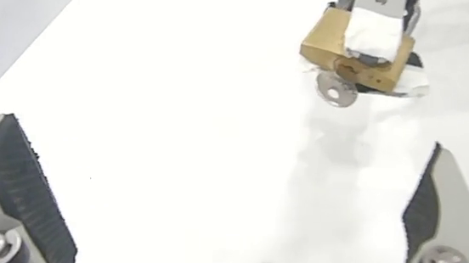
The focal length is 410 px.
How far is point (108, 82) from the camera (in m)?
0.46
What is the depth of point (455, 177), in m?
0.11
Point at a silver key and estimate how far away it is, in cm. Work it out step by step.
Position in the image: (336, 89)
Opposite edges: (317, 78), (353, 102)
Size in the image = sqrt((353 - 317)**2 + (102 - 78)**2) = 43 px
Physical size ~ 2.0 cm
Distance from the camera = focal length * physical size / size in the image = 410 * 2.0 / 43 = 19.1 cm
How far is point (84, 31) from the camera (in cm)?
54.3
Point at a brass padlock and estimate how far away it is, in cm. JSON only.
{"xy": [327, 37], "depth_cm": 18.3}
